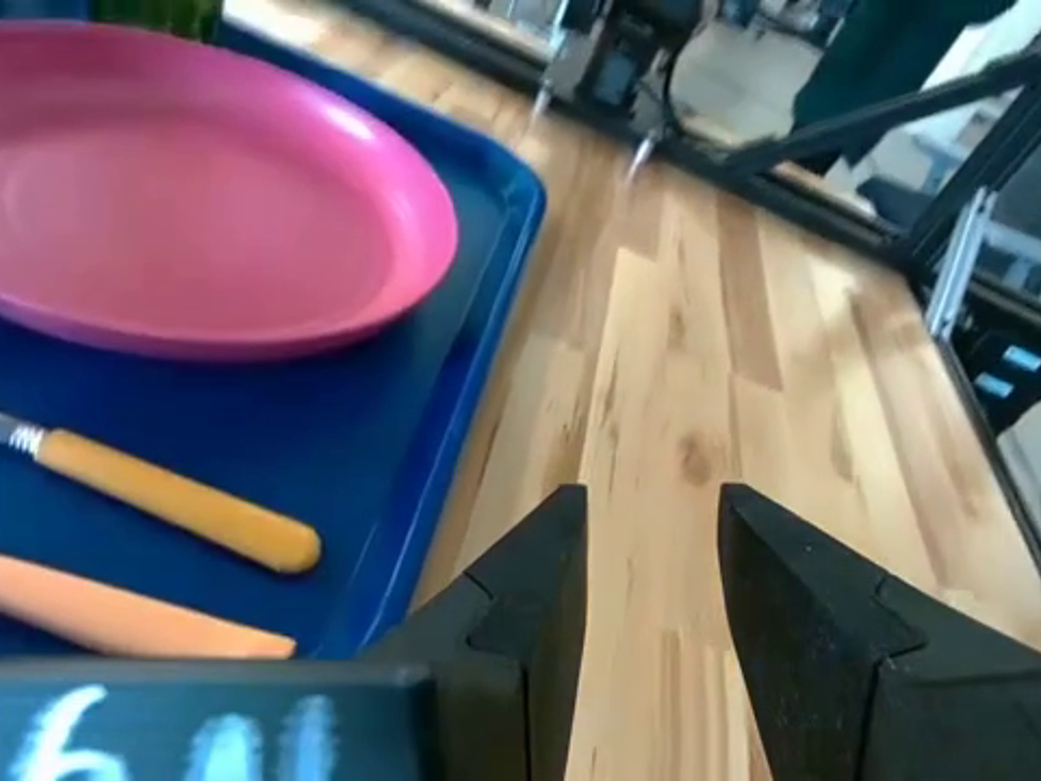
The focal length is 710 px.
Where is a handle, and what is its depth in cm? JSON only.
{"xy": [217, 517], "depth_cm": 24.5}
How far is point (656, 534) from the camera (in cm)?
34.2
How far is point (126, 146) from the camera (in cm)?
36.1
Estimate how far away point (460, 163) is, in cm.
51.7
